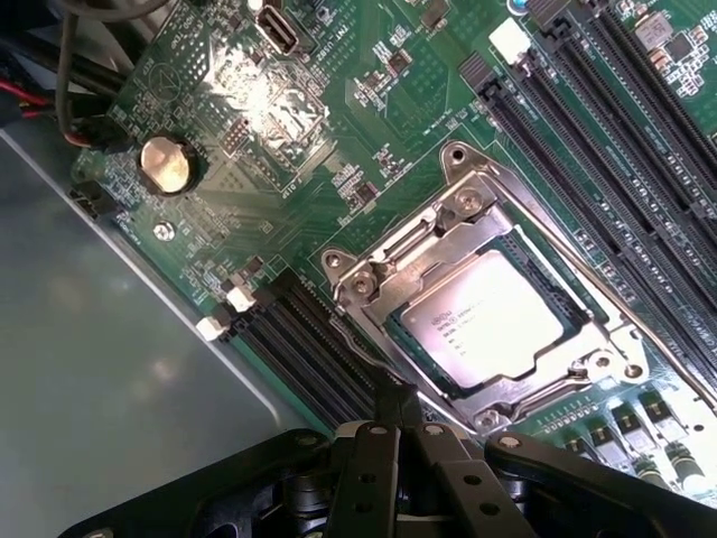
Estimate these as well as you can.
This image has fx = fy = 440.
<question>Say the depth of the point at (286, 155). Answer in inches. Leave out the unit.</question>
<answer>5.9</answer>
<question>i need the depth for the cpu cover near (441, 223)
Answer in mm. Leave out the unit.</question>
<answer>141</answer>
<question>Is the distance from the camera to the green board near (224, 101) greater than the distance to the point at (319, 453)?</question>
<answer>Yes.</answer>
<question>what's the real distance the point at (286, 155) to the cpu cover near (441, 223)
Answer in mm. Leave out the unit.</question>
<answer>57</answer>
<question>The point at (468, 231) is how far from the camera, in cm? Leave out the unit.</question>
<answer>13.6</answer>
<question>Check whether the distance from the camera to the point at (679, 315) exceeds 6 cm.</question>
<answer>Yes.</answer>
